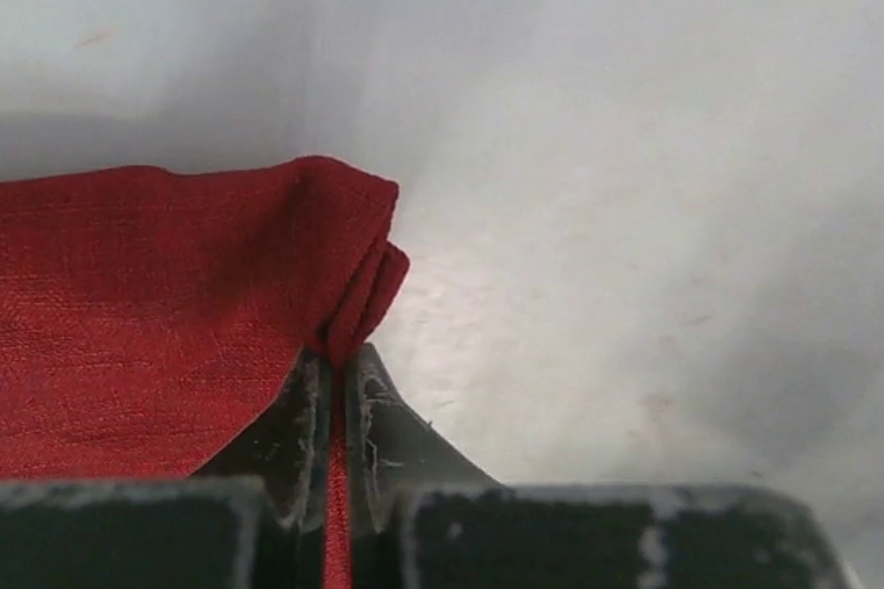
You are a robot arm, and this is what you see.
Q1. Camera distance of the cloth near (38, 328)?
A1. 14.5 cm from the camera.

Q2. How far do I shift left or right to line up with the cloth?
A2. Something like 6.3 cm left.

